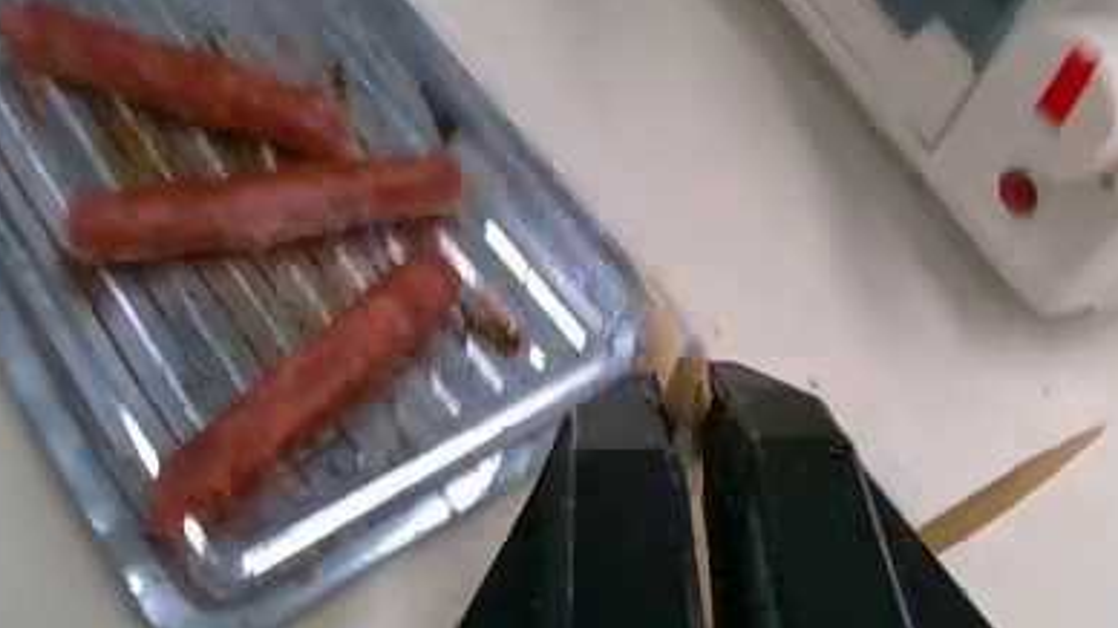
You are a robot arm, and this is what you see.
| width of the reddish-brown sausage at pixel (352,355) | 18 mm. |
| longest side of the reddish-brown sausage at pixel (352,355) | 90 mm. |
